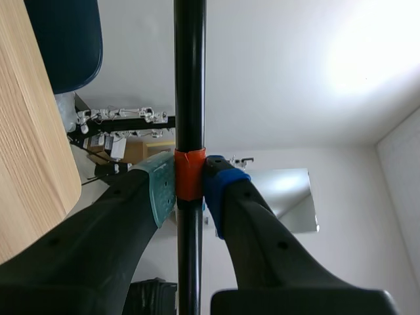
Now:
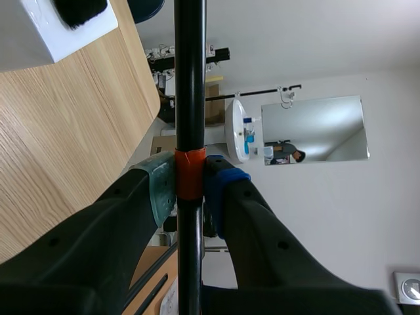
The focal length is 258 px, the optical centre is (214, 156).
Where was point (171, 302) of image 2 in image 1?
out of view
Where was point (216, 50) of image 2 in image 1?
[168, 117]
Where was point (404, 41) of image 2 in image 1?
[342, 123]
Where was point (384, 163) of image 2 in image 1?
[333, 236]
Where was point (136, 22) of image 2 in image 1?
[56, 93]
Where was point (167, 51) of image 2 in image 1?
[117, 113]
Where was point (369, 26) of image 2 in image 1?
[313, 108]
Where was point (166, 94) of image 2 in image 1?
[112, 156]
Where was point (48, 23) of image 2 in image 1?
out of view
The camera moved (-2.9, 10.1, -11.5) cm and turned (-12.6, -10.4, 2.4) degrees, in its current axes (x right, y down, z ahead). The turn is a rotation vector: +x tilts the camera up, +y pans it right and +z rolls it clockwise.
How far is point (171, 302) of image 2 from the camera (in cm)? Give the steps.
Match in image 1: out of view, so can't triangulate
Depth by eye ≈ 62.4 cm
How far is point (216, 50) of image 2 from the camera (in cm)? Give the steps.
Match in image 1: (168, 117)
Lens distortion: small
Without the rotation = (168, 117) rotated by (12.6, 10.4, -2.4) degrees = (211, 58)
Shift in y = 58 - 50 = 8 px, too small to triangulate
Depth by eye ≈ 178.0 cm
